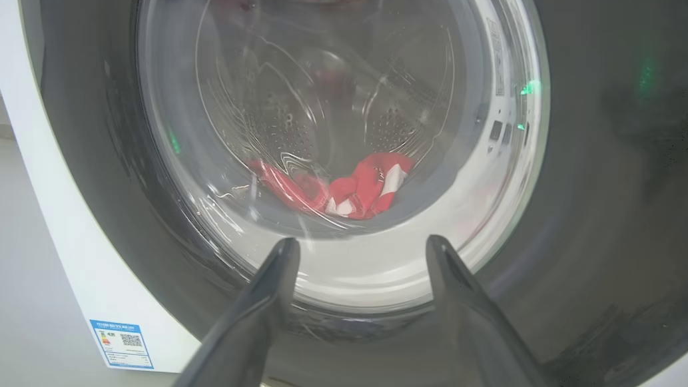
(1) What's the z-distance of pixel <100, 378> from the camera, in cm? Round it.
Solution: 52 cm
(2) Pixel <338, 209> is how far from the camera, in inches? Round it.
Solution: 16 in
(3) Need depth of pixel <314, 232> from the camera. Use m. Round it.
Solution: 0.41 m
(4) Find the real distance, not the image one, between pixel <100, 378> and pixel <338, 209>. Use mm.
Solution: 502 mm
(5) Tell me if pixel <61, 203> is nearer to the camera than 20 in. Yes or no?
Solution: yes
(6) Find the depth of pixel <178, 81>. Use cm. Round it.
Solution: 33 cm
